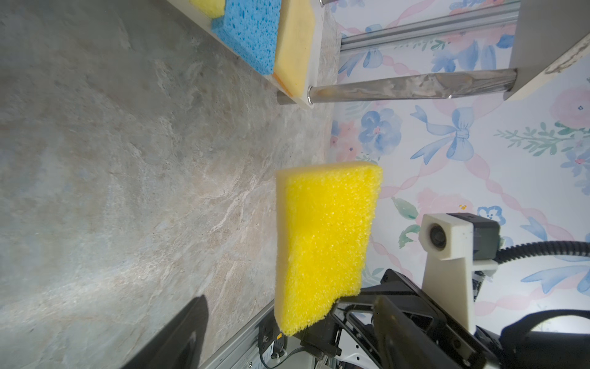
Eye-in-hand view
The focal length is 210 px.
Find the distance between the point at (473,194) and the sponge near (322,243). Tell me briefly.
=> Estimated: 66.6 cm.
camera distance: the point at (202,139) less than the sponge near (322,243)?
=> nope
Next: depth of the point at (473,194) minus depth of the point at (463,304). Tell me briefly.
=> 41.7 cm.
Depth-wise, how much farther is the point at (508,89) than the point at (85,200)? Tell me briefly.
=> 8.1 cm more distance.
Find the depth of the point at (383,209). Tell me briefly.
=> 69.6 cm from the camera.
